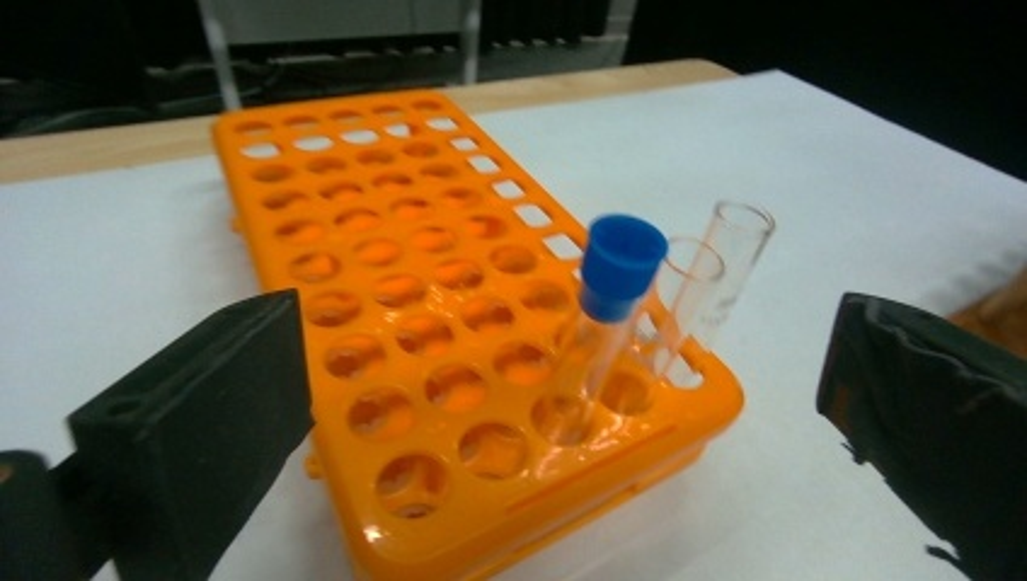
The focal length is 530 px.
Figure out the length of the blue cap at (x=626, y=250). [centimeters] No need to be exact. 2 cm.
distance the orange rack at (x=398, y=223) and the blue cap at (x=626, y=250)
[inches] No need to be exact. 5 in.
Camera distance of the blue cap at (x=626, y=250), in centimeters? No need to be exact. 11 cm.
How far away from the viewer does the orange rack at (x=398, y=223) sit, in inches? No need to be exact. 8 in.
